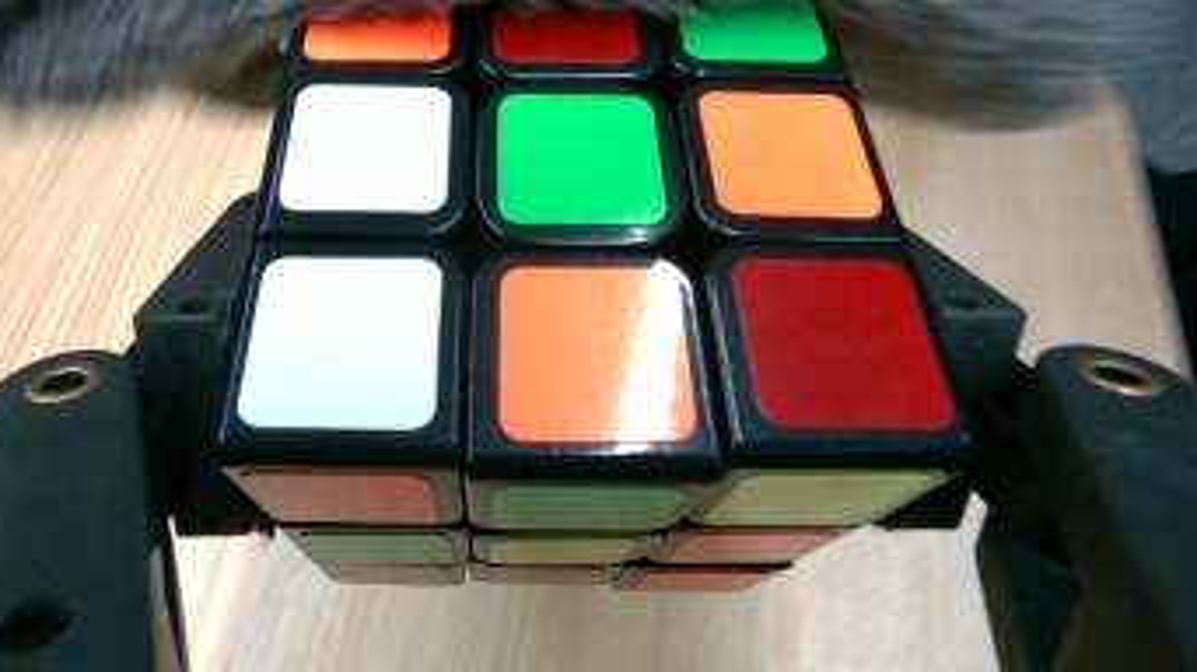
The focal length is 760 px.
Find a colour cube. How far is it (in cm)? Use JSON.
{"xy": [589, 383], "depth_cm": 6.7}
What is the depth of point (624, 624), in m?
0.17
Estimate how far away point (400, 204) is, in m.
0.07
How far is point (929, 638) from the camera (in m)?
0.16
